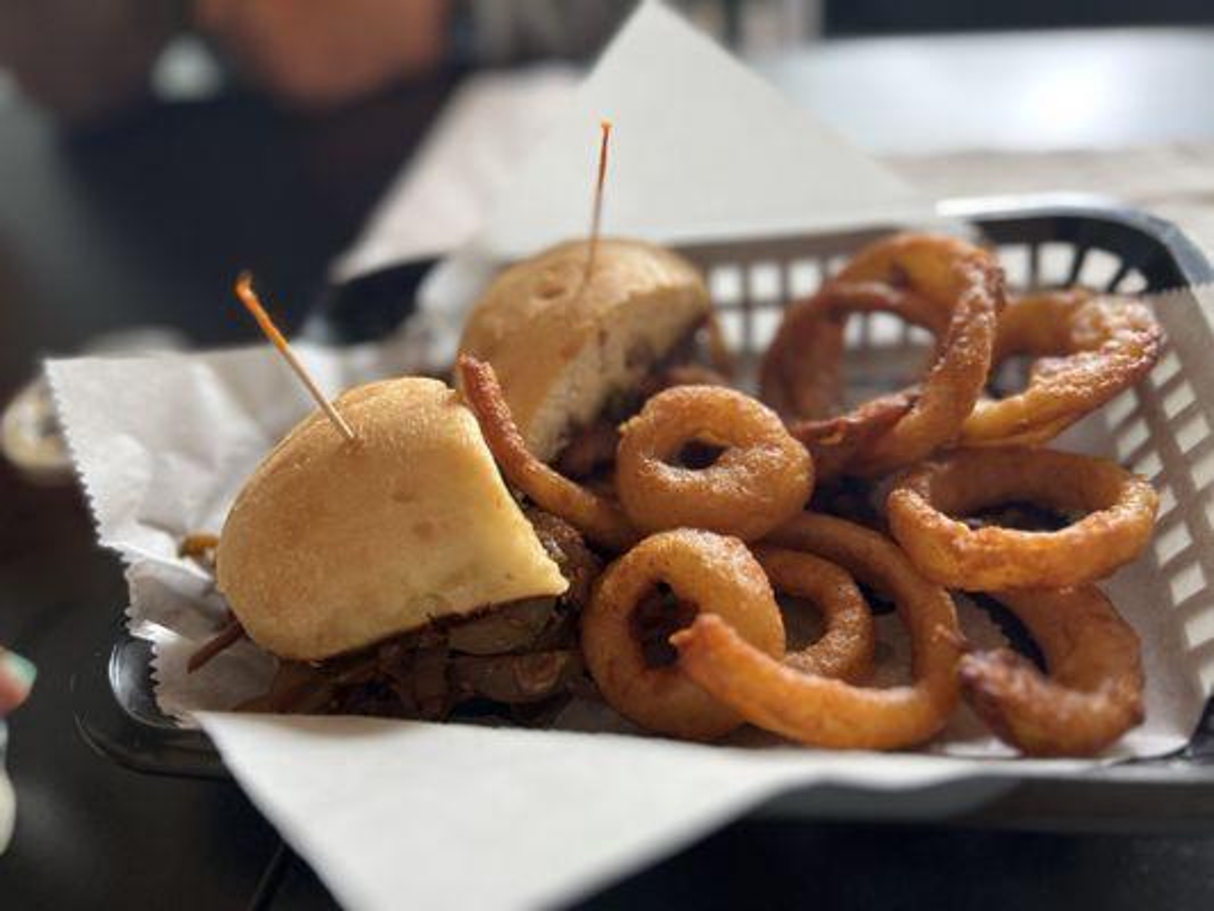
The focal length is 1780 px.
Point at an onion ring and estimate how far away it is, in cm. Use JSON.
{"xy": [827, 695], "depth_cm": 48.8}
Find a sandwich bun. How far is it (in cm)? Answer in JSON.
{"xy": [376, 529], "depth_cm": 52.1}
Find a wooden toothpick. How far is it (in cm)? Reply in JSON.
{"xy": [288, 351], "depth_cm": 51.9}
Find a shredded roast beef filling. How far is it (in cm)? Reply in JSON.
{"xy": [456, 654], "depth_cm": 54.8}
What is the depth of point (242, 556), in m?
0.54
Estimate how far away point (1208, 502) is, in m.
0.55
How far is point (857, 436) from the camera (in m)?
0.57
